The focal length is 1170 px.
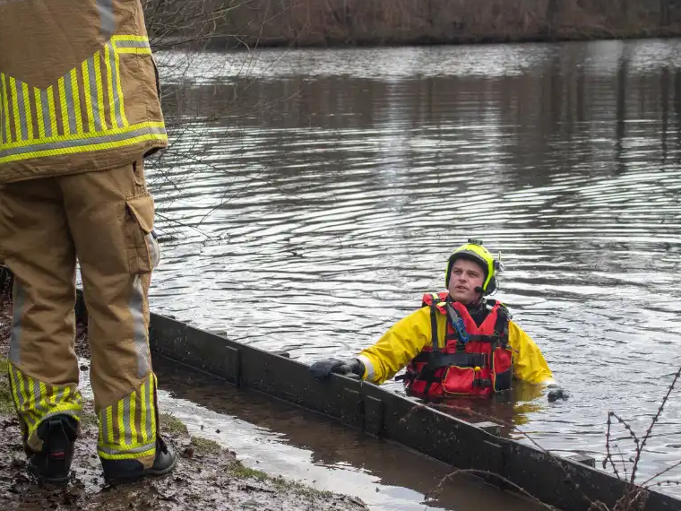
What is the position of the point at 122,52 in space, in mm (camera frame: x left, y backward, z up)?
(873, -4695, 812)

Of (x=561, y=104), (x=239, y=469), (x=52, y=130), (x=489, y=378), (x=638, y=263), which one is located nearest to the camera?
(x=52, y=130)

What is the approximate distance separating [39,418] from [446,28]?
4919 cm

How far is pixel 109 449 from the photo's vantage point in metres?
4.95

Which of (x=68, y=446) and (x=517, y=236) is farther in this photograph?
(x=517, y=236)

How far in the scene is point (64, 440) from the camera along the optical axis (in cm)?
489

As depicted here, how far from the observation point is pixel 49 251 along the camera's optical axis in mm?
4834

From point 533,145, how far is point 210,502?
1570 cm

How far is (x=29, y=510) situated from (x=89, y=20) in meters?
1.97

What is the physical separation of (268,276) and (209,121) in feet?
5.18

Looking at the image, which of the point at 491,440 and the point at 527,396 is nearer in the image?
the point at 491,440

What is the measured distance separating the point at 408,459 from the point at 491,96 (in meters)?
23.6

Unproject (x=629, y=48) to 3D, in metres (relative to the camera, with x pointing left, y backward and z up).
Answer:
(-11.72, -47.76, 8.37)

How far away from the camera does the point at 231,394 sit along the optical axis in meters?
7.69

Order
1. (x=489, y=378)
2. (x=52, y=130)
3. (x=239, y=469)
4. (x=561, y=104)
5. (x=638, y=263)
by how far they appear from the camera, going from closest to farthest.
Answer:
(x=52, y=130), (x=239, y=469), (x=489, y=378), (x=638, y=263), (x=561, y=104)

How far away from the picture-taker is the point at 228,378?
7.89 metres

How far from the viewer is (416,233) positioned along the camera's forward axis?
42.5ft

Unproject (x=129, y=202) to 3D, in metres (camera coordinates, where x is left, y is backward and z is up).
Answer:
(0.84, -4.67, 0.21)

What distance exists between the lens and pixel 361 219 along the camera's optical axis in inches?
547

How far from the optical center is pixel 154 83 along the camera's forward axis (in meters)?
4.82

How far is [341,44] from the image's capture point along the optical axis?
167 feet

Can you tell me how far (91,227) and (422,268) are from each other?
686cm

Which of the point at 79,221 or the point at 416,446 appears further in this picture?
the point at 416,446
